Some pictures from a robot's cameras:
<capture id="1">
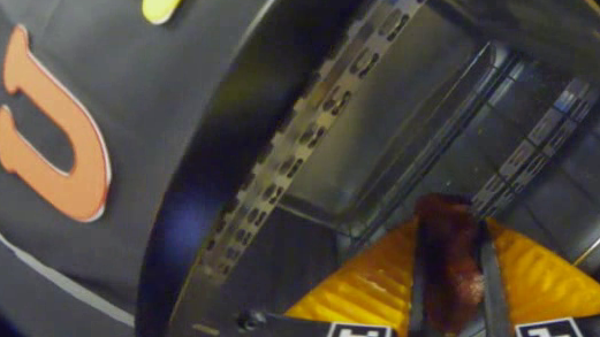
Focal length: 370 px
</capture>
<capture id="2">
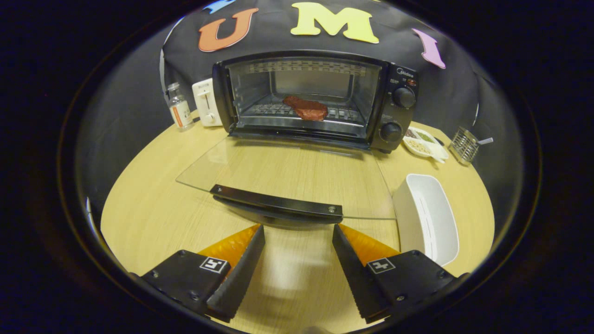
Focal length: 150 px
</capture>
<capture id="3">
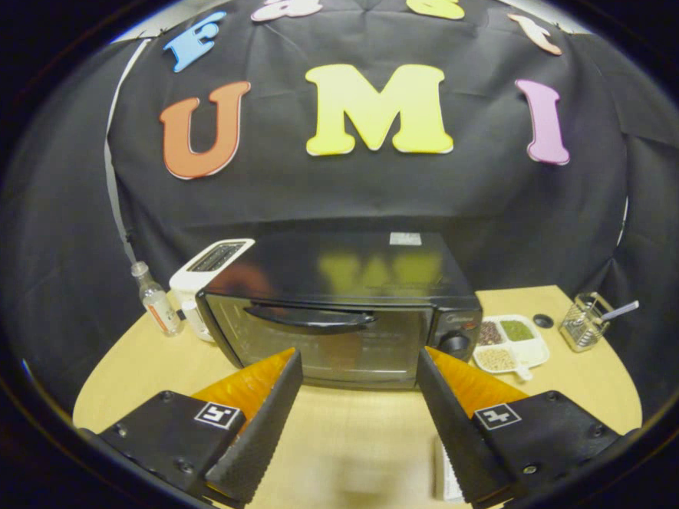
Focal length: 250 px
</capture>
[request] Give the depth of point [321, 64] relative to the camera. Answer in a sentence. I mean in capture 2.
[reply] Point [321, 64] has a depth from the camera of 22.5cm.
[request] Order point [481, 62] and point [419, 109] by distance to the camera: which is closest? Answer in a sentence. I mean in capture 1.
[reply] Point [481, 62] and point [419, 109] differ in depth, and the closer of them is point [481, 62].
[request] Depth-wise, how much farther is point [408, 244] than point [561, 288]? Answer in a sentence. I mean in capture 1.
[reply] The depth of point [408, 244] exceeds that of point [561, 288] by 4.5cm.
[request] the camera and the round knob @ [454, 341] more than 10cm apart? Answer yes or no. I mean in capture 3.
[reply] yes
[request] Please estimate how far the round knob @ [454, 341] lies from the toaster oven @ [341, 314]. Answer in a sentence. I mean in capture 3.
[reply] The toaster oven @ [341, 314] lies at a distance from the round knob @ [454, 341] of about 12.5cm.
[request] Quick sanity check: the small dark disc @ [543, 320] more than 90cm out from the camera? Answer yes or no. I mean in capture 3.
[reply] no
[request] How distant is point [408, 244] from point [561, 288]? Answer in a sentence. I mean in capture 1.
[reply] Between point [561, 288] and point [408, 244], the distance is 5.4cm.
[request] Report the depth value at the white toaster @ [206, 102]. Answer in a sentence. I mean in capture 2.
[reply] The white toaster @ [206, 102] lies at roughly 27.9cm from the camera.
